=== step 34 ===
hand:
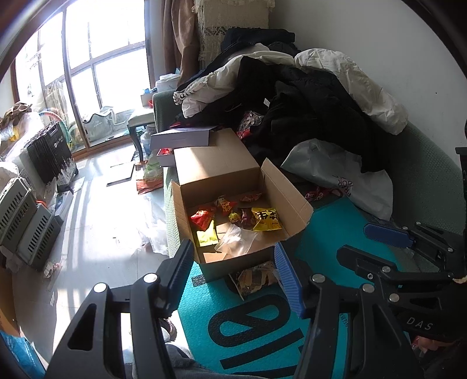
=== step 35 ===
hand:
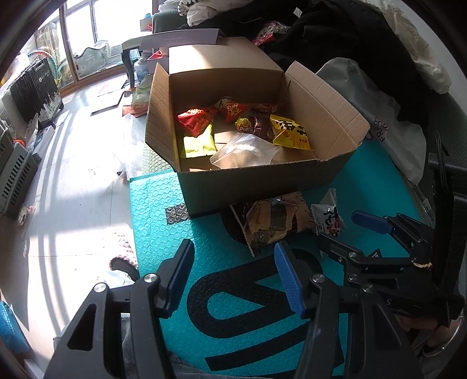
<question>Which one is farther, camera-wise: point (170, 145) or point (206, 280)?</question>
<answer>point (206, 280)</answer>
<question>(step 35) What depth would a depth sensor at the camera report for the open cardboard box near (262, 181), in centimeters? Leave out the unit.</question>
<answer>18.1</answer>
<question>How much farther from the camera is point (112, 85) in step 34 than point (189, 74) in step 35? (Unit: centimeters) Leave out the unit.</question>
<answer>158.4</answer>
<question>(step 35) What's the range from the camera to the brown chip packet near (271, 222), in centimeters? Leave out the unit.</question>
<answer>20.4</answer>
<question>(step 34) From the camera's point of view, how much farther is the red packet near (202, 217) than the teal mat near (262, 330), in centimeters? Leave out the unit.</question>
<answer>16.5</answer>
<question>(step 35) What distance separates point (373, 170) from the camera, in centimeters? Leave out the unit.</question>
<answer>30.0</answer>
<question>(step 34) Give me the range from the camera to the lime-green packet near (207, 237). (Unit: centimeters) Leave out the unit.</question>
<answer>41.9</answer>
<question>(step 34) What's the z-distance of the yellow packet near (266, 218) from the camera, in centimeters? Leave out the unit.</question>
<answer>43.2</answer>
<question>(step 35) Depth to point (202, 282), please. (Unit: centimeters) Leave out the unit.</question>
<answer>18.4</answer>
